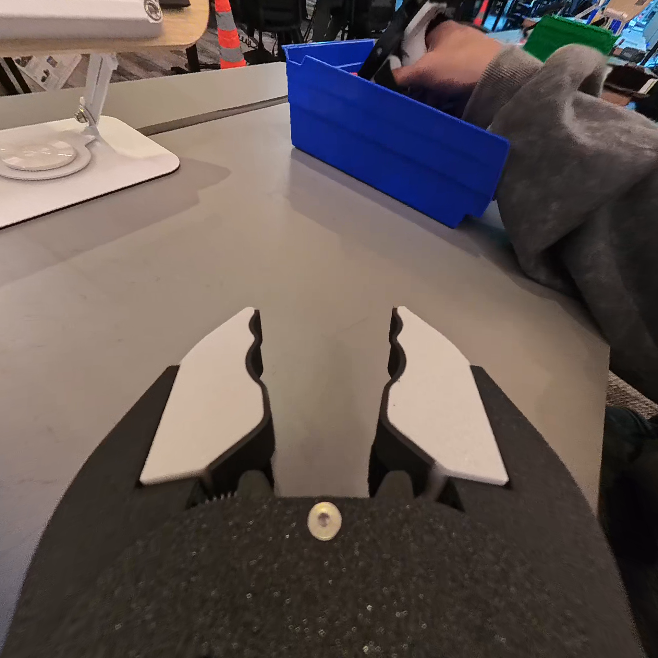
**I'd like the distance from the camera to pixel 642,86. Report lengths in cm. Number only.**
105.4

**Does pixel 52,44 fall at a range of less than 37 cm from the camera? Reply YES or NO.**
YES.

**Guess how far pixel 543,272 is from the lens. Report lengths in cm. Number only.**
29.9

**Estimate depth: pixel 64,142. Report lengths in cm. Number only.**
30.4

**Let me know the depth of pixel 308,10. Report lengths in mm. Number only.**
3697

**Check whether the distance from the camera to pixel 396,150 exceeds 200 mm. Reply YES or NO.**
YES.

